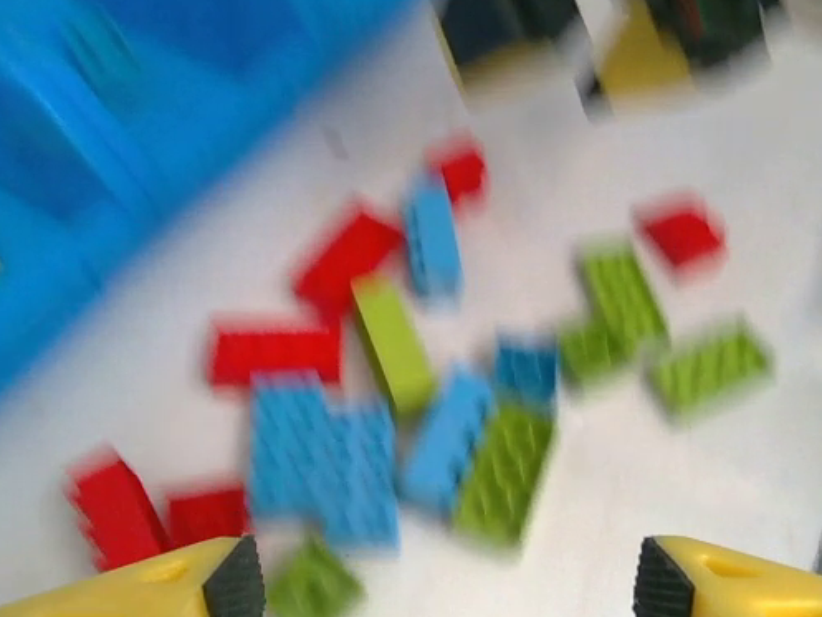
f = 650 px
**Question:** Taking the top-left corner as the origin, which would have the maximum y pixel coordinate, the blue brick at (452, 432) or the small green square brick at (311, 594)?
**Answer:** the small green square brick

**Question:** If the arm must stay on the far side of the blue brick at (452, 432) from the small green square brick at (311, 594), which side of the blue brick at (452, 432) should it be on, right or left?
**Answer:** right

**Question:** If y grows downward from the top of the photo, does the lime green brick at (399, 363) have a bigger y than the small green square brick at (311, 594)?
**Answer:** no

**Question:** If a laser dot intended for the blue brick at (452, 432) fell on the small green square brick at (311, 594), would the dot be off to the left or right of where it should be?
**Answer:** left

